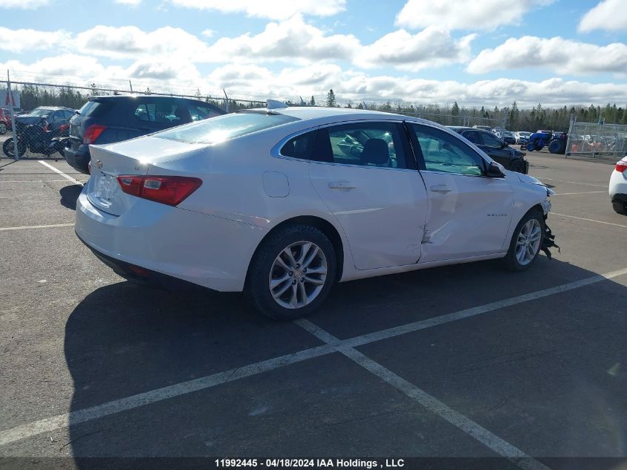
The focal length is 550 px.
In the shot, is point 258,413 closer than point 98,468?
No

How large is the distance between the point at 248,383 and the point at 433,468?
1.22 m

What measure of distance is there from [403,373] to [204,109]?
8.43m

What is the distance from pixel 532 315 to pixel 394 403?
218 cm

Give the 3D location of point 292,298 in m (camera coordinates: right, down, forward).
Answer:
(-0.17, 0.50, 4.34)

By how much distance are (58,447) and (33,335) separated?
4.66 ft

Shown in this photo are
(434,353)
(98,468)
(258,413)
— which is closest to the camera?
(98,468)

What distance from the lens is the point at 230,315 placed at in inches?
174

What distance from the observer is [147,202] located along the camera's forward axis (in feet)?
12.4

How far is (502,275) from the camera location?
19.8 feet

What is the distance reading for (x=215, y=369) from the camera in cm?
354

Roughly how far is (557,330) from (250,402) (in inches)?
107

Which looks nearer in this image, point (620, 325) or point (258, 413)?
point (258, 413)

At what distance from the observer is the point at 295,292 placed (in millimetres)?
4332

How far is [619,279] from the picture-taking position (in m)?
6.08

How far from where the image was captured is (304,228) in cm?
423

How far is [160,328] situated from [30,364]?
36.3 inches

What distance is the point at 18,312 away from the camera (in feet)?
13.9

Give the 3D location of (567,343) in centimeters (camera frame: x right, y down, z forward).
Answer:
(195, 83, 425)

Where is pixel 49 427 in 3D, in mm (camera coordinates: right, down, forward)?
(-1350, 984, 2827)

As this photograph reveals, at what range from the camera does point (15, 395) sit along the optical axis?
311 cm

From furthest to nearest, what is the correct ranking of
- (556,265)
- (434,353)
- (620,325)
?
(556,265) → (620,325) → (434,353)

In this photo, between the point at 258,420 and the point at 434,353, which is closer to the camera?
the point at 258,420
